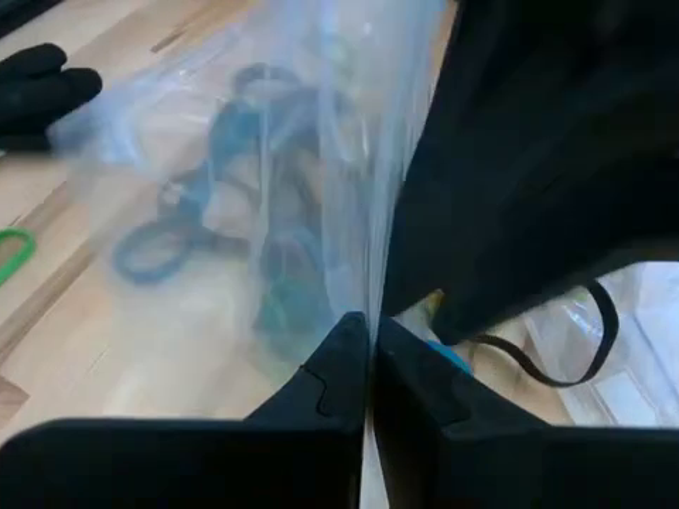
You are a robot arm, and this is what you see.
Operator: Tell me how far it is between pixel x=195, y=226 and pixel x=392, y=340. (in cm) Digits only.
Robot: 24.4
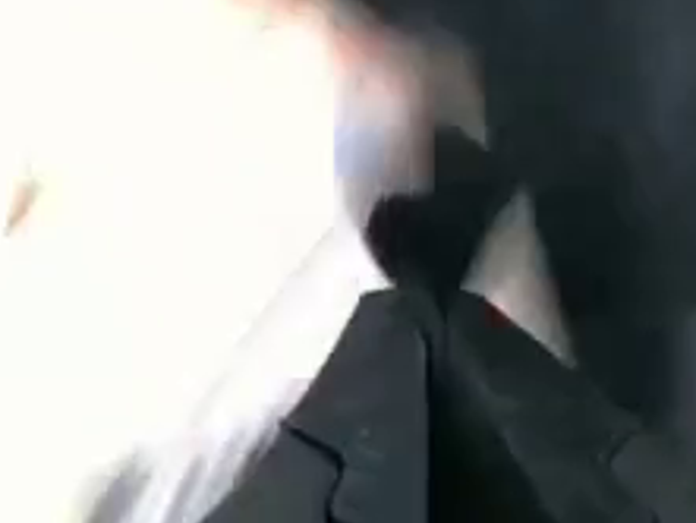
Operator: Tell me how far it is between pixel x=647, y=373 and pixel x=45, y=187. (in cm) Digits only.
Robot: 28.8
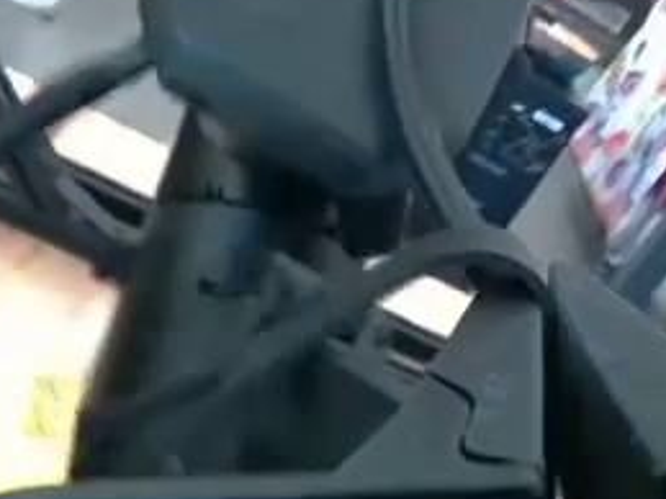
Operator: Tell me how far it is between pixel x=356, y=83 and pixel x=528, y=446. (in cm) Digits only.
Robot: 7.6
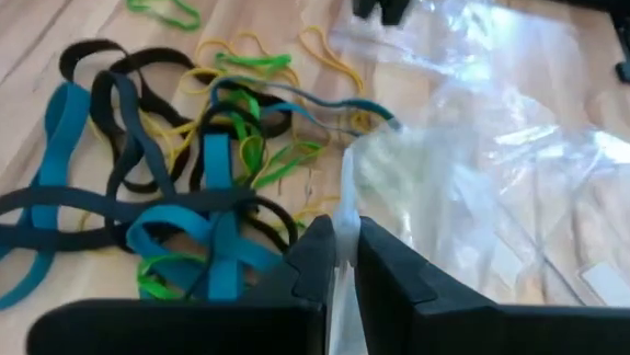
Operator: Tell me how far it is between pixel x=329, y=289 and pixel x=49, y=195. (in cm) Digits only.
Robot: 19.8
